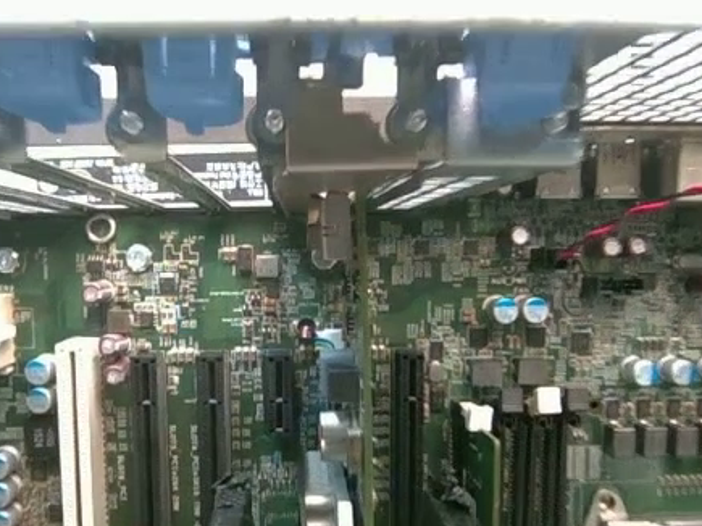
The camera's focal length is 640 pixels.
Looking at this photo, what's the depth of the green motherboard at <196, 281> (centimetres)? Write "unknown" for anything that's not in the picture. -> roughly 19.9 cm
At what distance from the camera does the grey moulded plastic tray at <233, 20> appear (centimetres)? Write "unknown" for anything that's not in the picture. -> unknown
